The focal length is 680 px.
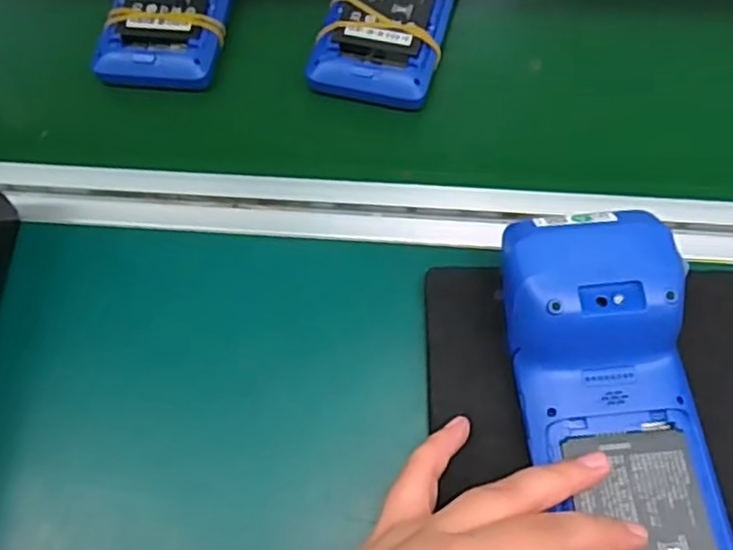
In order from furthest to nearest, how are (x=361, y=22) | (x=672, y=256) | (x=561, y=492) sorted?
1. (x=361, y=22)
2. (x=672, y=256)
3. (x=561, y=492)

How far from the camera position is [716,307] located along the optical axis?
37.2cm

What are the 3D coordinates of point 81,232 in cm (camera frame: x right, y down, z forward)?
(-17.5, -2.6, 41.3)

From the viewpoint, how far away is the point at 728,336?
366 mm

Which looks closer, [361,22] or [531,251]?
[531,251]

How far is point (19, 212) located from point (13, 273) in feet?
0.130

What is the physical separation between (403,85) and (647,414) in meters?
0.242

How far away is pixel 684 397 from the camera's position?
329mm

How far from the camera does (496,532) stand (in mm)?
271

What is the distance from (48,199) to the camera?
429 mm

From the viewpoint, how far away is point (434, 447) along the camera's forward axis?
1.065 feet

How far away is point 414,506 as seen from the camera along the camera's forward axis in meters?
0.304

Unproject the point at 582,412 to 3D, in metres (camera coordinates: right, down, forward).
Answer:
(0.102, 0.065, 0.326)

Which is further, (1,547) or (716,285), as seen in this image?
(716,285)

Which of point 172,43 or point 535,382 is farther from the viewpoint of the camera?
point 172,43

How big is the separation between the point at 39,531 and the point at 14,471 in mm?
35

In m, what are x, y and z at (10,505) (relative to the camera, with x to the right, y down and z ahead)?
(-0.184, 0.119, 0.348)

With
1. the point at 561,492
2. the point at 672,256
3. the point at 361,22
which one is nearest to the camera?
the point at 561,492

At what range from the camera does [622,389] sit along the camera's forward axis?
32.8 cm

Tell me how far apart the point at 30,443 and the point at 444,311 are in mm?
231

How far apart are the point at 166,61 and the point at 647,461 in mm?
371

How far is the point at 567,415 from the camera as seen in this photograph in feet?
1.071

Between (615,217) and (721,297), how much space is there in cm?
8.6
